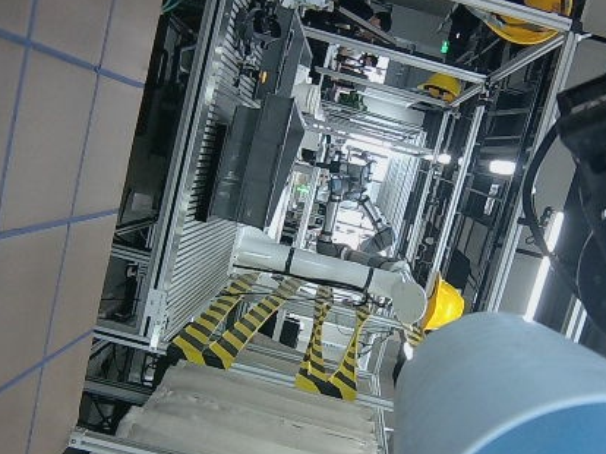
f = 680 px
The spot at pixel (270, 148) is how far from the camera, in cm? 206.9 cm
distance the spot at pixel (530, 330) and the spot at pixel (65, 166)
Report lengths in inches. 38.3 in
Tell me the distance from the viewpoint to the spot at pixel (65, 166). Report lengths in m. 1.048 m
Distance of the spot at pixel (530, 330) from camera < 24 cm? Yes
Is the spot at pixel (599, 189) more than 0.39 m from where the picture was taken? No
